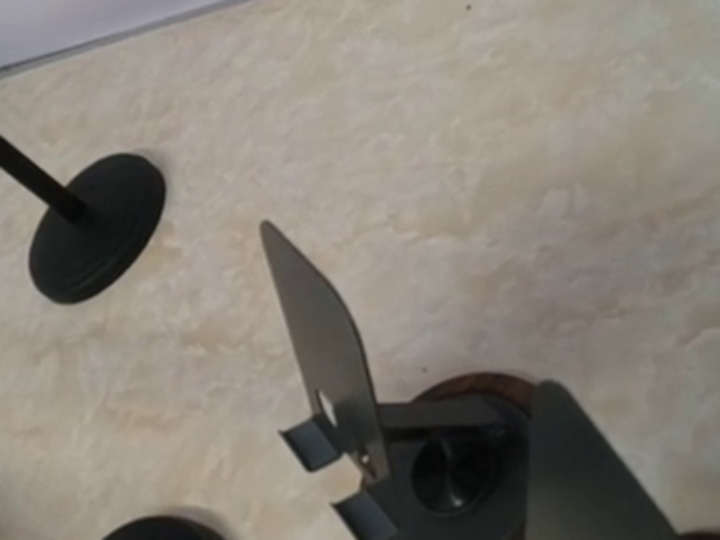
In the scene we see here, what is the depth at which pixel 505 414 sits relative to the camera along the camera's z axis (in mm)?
369

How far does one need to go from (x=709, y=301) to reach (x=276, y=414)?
20.3 centimetres

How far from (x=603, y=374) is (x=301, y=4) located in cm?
37.6

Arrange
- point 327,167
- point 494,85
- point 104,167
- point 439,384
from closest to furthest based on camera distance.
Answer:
point 439,384 < point 494,85 < point 327,167 < point 104,167

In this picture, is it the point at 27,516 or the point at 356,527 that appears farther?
the point at 27,516

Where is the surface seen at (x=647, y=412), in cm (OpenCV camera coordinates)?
(10.6, 5.2, 34.8)

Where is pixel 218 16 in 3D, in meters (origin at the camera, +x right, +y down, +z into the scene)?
(-0.104, -0.189, 0.701)

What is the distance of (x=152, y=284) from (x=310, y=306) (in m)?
0.291

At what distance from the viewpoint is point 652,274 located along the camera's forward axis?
0.379 metres

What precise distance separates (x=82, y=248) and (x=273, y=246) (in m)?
0.333

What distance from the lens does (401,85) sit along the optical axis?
532 mm

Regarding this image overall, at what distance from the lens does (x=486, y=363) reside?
401 millimetres

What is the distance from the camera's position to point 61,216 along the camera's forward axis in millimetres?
607

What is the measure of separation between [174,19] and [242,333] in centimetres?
37.4

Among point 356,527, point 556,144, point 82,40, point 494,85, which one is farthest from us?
point 82,40

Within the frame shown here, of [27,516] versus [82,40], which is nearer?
[27,516]

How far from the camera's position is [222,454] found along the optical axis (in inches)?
17.91

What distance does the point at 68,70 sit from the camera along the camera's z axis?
807 mm

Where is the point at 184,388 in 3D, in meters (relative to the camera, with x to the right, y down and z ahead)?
(-0.092, 0.062, 0.497)

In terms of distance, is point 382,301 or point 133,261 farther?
point 133,261

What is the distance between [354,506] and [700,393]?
131 millimetres

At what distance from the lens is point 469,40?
0.522 meters

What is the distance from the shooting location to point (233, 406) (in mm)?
468
